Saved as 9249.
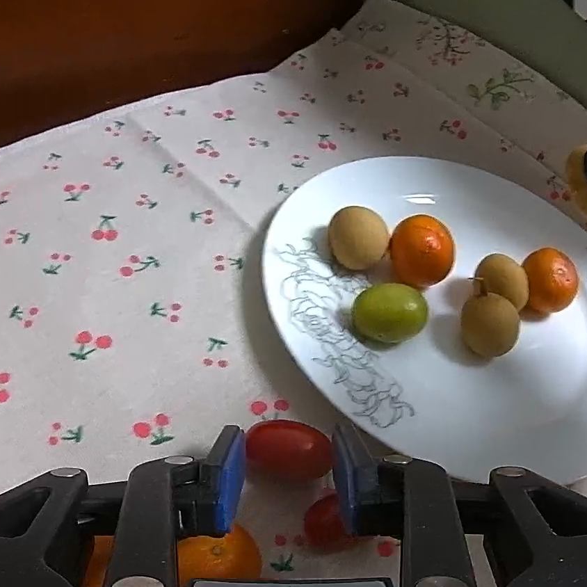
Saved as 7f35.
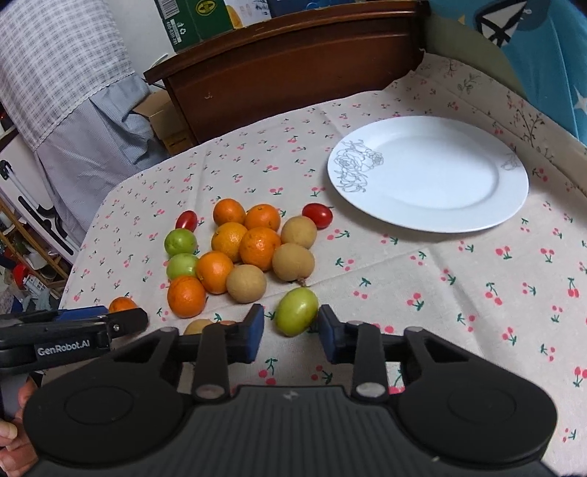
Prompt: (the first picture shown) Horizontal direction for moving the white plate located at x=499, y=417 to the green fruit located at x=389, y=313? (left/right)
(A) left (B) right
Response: A

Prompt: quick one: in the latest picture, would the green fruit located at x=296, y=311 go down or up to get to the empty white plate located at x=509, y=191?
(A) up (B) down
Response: A

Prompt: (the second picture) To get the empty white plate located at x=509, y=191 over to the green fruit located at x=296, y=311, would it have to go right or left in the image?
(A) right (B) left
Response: B

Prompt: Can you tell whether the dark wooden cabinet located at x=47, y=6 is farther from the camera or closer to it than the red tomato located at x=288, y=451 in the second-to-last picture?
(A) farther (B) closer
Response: A

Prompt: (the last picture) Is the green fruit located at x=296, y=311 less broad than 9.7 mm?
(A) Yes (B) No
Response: B

